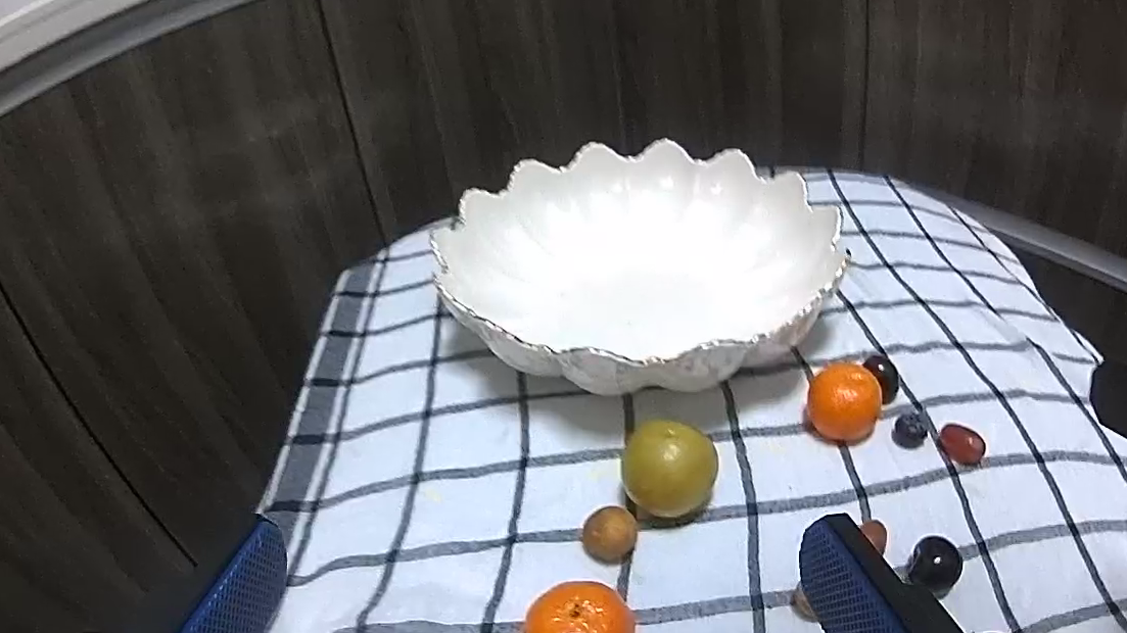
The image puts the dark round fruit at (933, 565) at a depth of 22.7 cm.
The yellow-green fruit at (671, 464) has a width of 4.6 cm.
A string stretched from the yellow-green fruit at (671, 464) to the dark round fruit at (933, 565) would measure 13.4 cm.
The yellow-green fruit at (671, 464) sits 28.2 cm from the camera.
